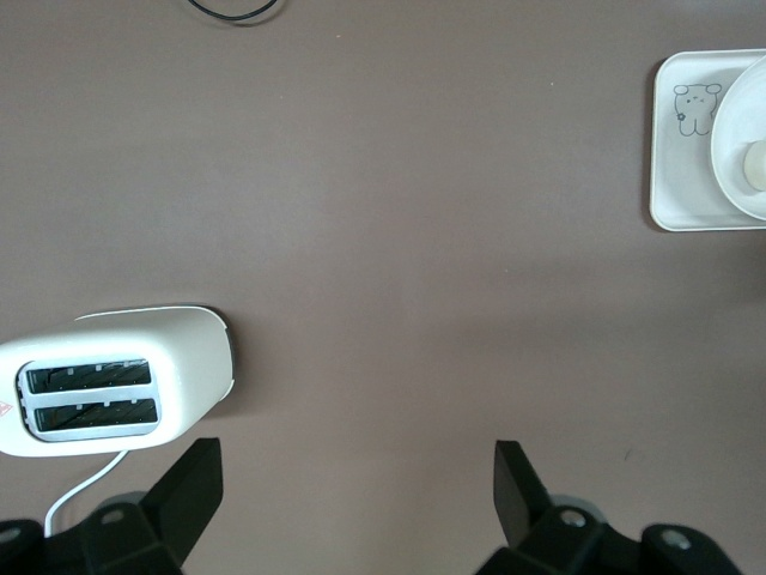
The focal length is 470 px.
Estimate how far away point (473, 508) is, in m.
0.65
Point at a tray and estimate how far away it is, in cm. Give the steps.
Position in the image: (687, 200)
Edge pixels: (707, 52), (707, 229)
Size in the image = 229 - 52 = 177 px
Actual size: about 21.9 cm
Depth = focal length * actual size / size in the image = 470 * 21.9 / 177 = 58.2 cm
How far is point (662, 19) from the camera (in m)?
0.57
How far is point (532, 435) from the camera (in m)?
0.64
